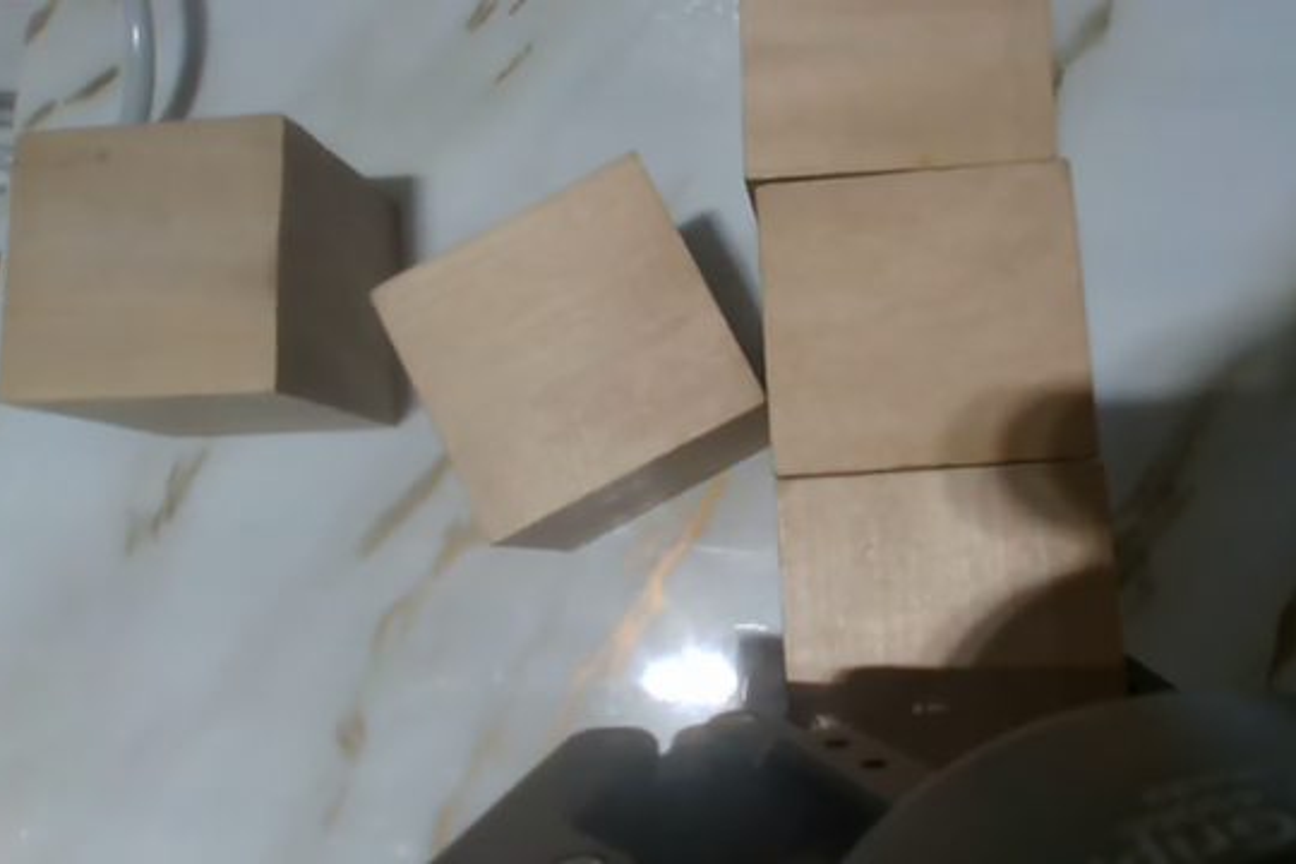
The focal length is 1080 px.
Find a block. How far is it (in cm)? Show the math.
Position in the image: (586, 385)
Endpoints: (442, 435), (710, 294)
Size in pixels = sqrt((710 - 442)^2 + (435 - 294)^2) = 303 px
Physical size ≈ 5.9 cm
Depth = focal length * physical size / size in pixels = 1080 * 5.9 / 303 = 21.0 cm
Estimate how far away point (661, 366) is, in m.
0.21
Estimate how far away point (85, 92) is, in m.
0.29
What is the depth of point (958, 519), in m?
0.19
